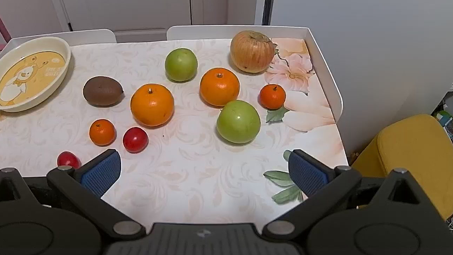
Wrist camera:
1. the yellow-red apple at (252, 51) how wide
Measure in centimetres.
Approx. 7.1 centimetres
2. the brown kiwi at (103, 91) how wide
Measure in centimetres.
Approx. 4.7 centimetres
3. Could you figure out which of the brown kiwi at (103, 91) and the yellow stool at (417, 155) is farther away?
The yellow stool
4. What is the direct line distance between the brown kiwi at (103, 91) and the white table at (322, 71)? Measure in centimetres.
Approx. 35.0 centimetres
